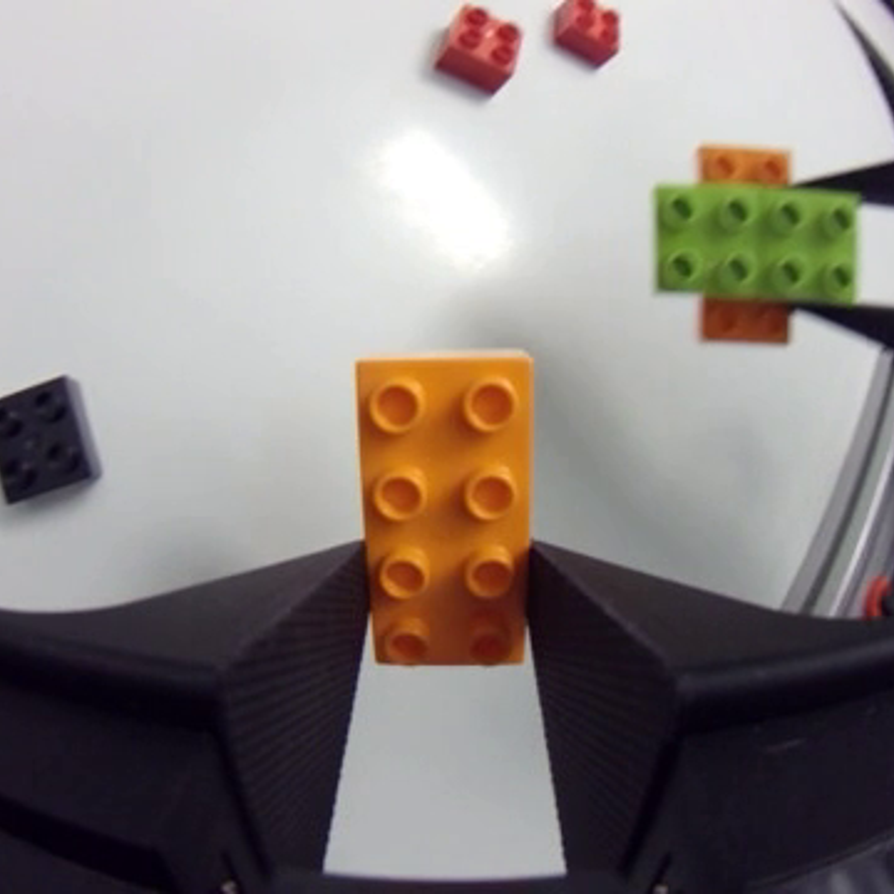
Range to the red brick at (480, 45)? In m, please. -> approximately 0.209 meters
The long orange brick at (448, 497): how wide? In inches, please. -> approximately 1.2 inches
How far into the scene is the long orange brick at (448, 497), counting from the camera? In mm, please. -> approximately 102 millimeters
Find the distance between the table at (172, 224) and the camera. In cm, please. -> approximately 17.3 centimeters
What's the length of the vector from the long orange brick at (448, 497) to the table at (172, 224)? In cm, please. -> approximately 14.3 centimeters
